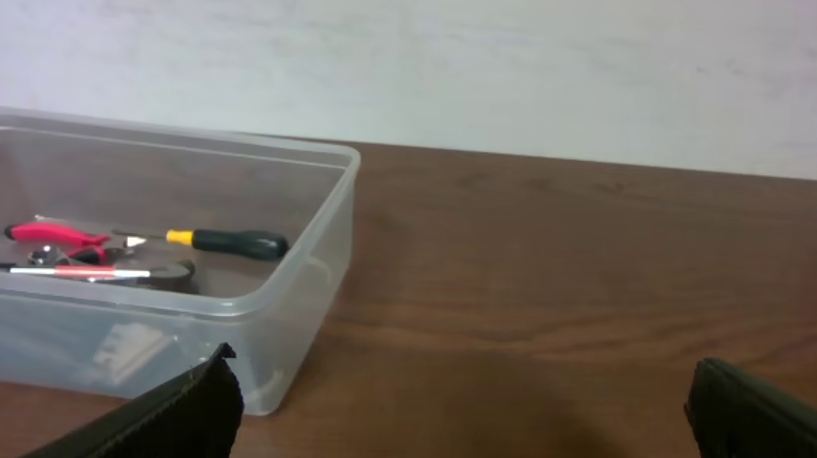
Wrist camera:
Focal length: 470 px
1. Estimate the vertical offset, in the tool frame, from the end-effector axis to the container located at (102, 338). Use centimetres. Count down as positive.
7.6
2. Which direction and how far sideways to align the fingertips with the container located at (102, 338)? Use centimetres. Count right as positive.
-17.8
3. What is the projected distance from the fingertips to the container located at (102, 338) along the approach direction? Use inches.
4.5
